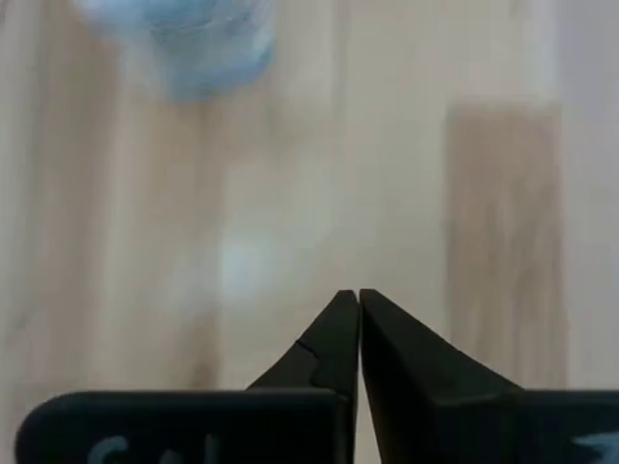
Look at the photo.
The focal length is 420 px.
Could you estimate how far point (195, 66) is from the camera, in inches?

It's 6.8 in away.

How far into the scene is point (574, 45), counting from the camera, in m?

Maybe 0.170 m.

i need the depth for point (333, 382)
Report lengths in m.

The camera is 0.060 m from point (333, 382).

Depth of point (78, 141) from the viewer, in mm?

About 172 mm from the camera.

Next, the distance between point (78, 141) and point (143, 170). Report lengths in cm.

Around 3.0 cm, point to point.

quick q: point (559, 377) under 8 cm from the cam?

Nope

